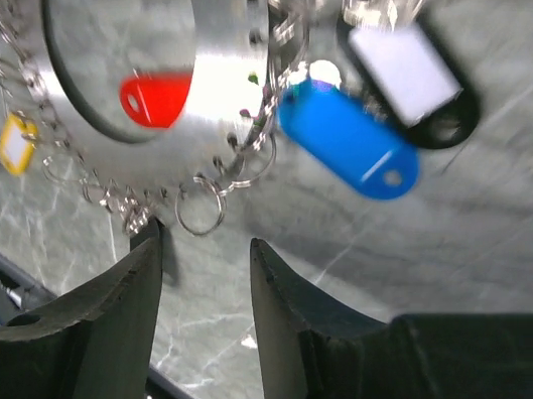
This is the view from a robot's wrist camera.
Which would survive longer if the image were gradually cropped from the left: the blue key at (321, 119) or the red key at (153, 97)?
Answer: the blue key
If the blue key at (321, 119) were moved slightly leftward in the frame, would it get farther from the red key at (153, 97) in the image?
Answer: no
